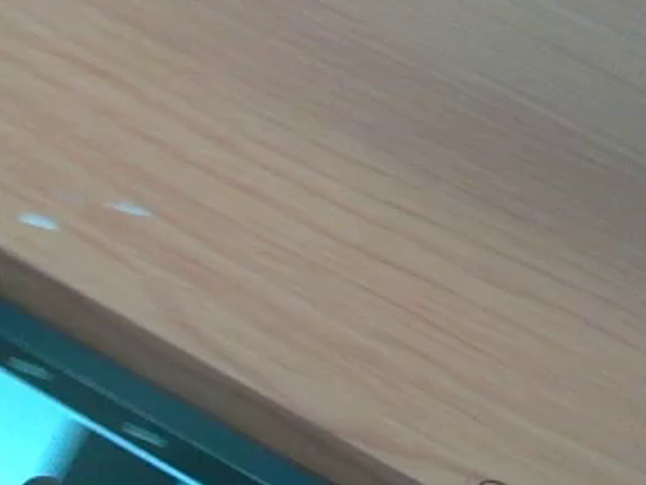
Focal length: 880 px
**How far away from the viewer does the spot at (x=117, y=7) sit, in mm?**
That's 233mm.

**I'd like the distance from the camera to the spot at (x=357, y=304). (Unit: mm)**
It's 226mm away.

**what depth is the spot at (x=153, y=196) at
(Unit: mm)**
Its depth is about 228mm.

**Need depth of the spot at (x=582, y=394) from the camera. (Unit: mm)**
Its depth is about 225mm.

